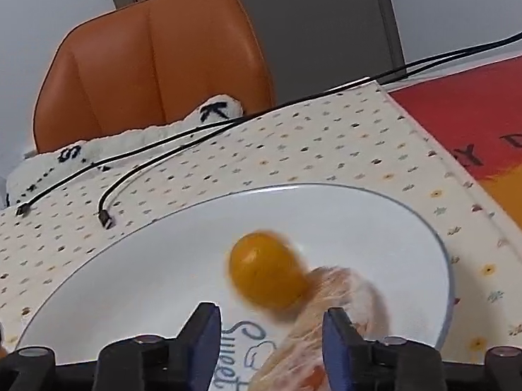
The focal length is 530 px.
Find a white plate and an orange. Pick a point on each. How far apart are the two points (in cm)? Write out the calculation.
White plate: at (146, 280), depth ≈ 29.5 cm
Orange: at (268, 274), depth ≈ 24.1 cm
Gap across the image ≈ 7.1 cm
Depth gap = 29.5 - 24.1 = 5.4 cm
Straight-line distance = √(gap across the image² + depth gap²) = √(7.1² + 5.4²) = 8.9 cm
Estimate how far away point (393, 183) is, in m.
0.35
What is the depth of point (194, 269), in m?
0.30
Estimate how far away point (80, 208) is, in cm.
48.8
